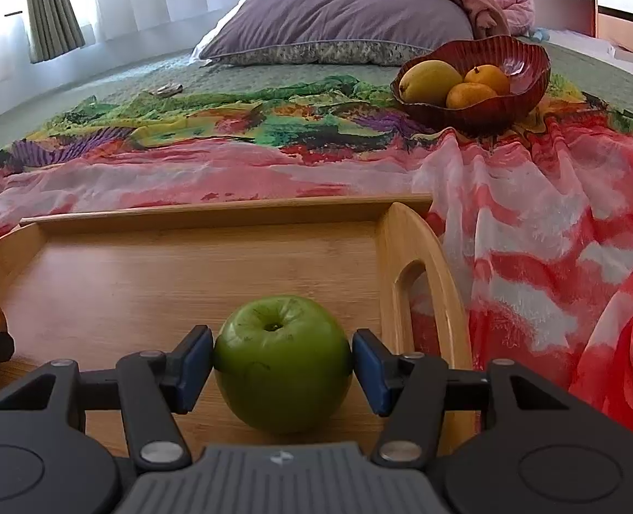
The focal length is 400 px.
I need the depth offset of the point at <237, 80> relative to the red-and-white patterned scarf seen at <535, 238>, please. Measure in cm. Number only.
52.2
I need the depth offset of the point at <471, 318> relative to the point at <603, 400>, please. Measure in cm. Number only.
5.5
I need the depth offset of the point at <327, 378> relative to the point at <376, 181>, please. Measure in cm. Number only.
-22.4
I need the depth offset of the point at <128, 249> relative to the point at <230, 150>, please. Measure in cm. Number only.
-14.3
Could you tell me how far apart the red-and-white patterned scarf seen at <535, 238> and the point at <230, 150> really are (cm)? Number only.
32.6
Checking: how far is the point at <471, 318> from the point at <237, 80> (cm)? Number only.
74.9
